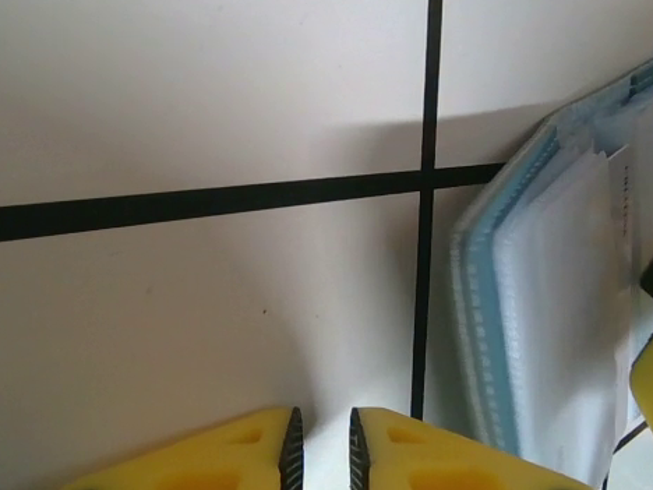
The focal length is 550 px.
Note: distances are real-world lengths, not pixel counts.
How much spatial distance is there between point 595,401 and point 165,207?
0.115m

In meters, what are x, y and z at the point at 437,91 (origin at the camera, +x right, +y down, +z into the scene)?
(0.021, -0.029, 0.103)

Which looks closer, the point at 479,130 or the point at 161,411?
the point at 161,411

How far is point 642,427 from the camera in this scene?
207 mm

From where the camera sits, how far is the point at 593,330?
0.129m

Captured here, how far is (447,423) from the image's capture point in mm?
124

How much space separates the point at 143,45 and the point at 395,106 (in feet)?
0.149

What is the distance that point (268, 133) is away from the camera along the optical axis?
8.1cm

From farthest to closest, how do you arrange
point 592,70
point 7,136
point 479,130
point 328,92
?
point 592,70 → point 479,130 → point 328,92 → point 7,136

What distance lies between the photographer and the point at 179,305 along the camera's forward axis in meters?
0.077

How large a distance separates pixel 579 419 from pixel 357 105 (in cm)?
9.0

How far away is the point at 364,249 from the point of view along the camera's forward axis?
98mm

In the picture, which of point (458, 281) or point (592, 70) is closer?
point (458, 281)

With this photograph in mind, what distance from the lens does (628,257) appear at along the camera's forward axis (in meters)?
0.143

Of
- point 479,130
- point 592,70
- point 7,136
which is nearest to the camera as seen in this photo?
point 7,136

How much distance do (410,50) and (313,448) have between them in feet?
0.238

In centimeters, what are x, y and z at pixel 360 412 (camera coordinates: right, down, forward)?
(0.5, 2.6, 8.7)

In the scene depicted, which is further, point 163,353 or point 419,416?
point 419,416

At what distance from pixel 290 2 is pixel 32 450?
0.069 metres

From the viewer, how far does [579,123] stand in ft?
0.410

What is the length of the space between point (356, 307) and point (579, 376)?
2.36 inches

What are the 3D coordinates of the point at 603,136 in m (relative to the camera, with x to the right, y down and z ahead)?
(0.065, -0.026, 0.130)

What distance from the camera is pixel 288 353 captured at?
9.1cm
